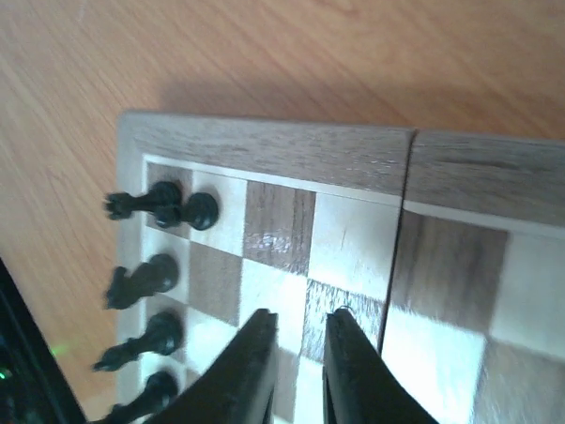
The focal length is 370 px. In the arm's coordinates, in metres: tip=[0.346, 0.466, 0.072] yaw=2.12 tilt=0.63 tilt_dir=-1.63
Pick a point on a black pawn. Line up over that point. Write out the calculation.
Black pawn: pixel (161, 338)
Where the gripper would land: (353, 293)
Offset right in the picture ~ -0.088 m
Offset up in the picture ~ -0.036 m
Picture right, in the arm's axes = (cos(yaw), sin(yaw)) = (cos(2.12), sin(2.12)) = (-0.522, 0.853)
Picture up, in the arm's axes = (-sin(yaw), cos(yaw)) = (-0.853, -0.522)
Move = offset right * picture right + offset up * picture up = -0.088 * (-0.522, 0.853) + (-0.036) * (-0.853, -0.522) = (0.077, -0.056) m
Goal = tip + move = (0.346, 0.466) + (0.077, -0.056) = (0.423, 0.410) m
Length of the move = sqrt(0.077**2 + (-0.056)**2) = 0.095 m
Lined up before moving (within 0.02 m)? 0.095 >= 0.02, so no
